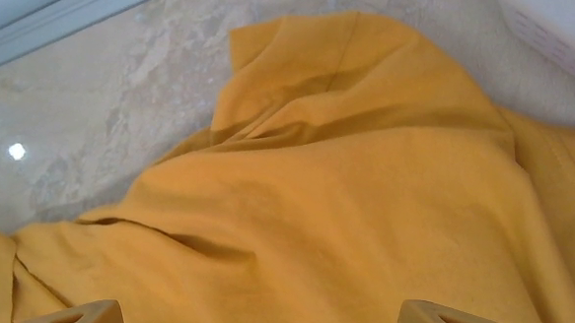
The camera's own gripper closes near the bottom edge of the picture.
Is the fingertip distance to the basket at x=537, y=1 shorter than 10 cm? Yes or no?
no

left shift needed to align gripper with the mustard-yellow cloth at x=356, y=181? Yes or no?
no

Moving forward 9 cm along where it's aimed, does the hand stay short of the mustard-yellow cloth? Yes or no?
yes

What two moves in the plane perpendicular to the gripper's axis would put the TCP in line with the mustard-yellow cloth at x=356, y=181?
5.3 cm to the right, 2.6 cm down

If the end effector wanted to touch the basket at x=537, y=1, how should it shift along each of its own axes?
8.9 cm to the right, 6.8 cm up, 7.0 cm forward

